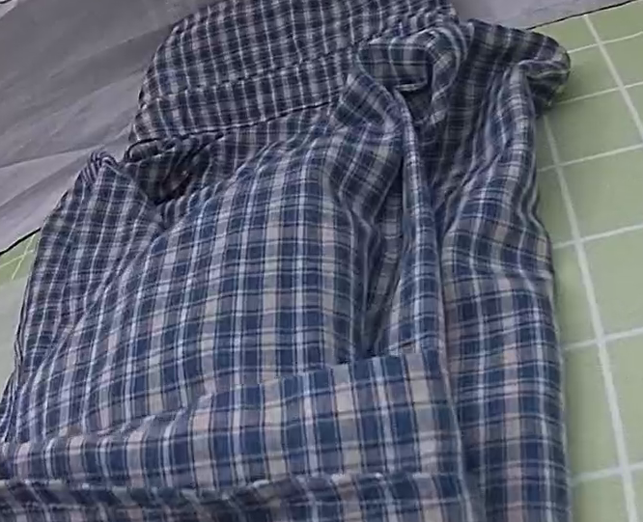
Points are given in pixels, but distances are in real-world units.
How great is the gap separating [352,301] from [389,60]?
12.1 centimetres

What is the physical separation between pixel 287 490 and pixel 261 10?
31.3 centimetres

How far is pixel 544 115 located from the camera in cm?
32.7

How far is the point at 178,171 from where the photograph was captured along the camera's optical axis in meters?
0.377

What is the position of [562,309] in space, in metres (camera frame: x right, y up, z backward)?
(0.083, -0.015, -0.241)

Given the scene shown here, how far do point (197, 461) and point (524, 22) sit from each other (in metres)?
0.319

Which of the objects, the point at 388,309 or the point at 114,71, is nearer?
the point at 388,309

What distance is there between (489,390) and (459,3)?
0.895ft

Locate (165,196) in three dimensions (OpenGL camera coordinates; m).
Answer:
(-0.082, 0.035, -0.374)

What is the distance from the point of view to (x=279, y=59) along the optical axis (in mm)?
400

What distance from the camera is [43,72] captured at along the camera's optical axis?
42.9 centimetres

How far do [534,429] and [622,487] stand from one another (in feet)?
0.109

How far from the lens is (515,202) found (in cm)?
24.7

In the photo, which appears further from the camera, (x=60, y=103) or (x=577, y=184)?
(x=60, y=103)

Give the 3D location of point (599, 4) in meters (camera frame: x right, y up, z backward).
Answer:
(0.153, 0.152, -0.373)

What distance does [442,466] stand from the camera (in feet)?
0.528

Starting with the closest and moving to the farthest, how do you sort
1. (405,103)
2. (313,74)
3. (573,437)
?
(573,437)
(405,103)
(313,74)

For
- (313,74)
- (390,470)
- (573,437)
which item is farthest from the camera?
(313,74)

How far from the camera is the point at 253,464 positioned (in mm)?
174

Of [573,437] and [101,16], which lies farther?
[101,16]

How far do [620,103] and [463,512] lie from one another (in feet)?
0.754

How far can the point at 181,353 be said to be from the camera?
0.702 feet

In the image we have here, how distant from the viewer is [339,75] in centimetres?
38.4
